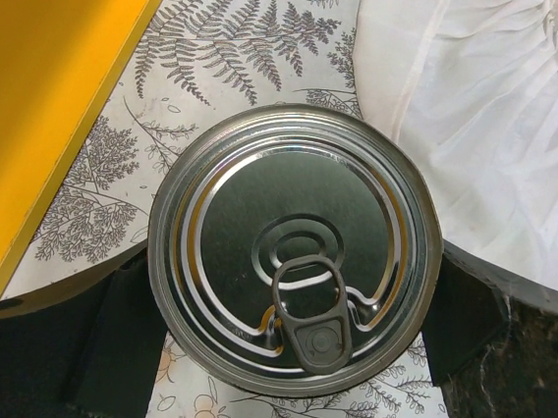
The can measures 7.5 cm across.
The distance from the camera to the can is 9.8 cm.
